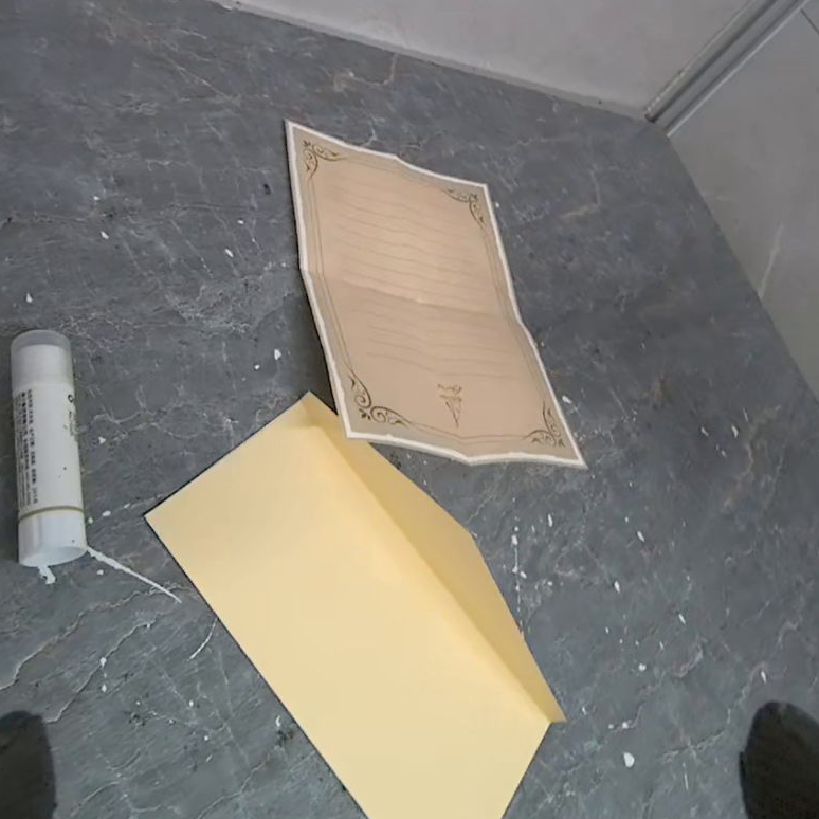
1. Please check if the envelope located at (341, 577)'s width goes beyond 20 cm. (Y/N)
N
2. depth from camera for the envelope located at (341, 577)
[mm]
374 mm.
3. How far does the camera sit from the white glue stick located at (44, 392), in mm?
Depth: 316 mm.
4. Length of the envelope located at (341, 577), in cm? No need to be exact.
Looks like 22 cm.
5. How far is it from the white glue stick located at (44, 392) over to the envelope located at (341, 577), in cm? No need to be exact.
About 17 cm, straight-line.
